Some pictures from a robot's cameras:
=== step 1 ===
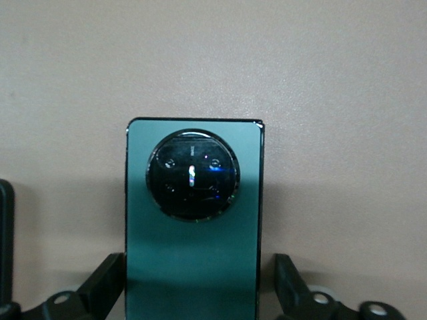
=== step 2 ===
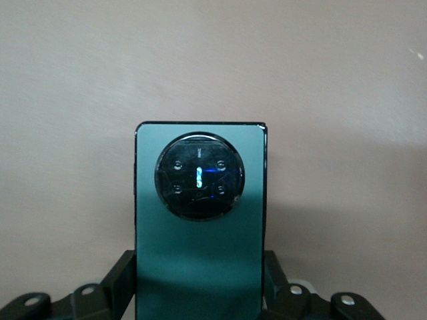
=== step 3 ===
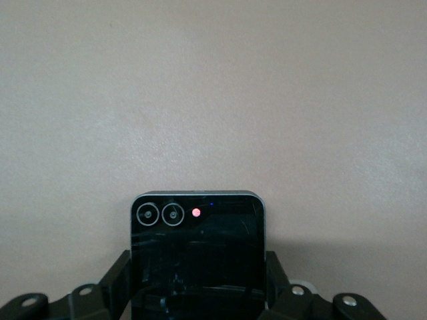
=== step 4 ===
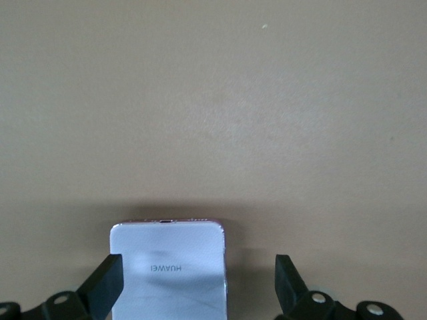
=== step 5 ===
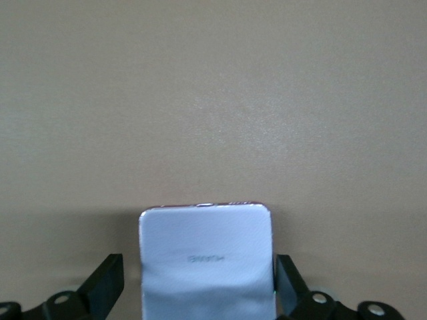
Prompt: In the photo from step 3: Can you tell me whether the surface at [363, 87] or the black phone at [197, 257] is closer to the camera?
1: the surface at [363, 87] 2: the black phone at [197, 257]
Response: 2: the black phone at [197, 257]

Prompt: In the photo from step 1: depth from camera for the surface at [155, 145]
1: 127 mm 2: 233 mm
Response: 1: 127 mm

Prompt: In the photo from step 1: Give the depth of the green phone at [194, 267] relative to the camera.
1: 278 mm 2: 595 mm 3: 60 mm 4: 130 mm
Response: 4: 130 mm

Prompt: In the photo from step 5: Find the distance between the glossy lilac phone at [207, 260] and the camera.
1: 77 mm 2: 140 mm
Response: 2: 140 mm

